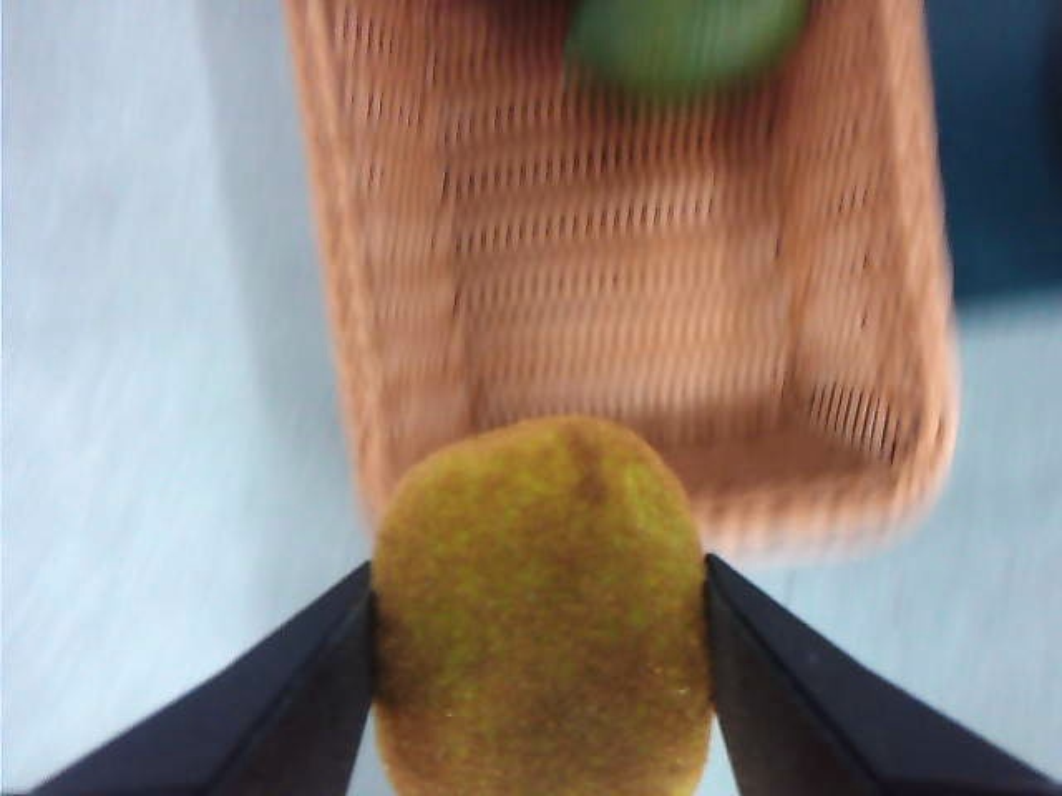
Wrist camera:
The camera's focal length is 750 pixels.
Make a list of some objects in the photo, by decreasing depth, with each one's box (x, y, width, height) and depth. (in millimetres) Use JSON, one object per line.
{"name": "orange plastic basket", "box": [289, 0, 667, 554], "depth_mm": 292}
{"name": "green vegetable", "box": [568, 0, 240, 98], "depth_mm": 244}

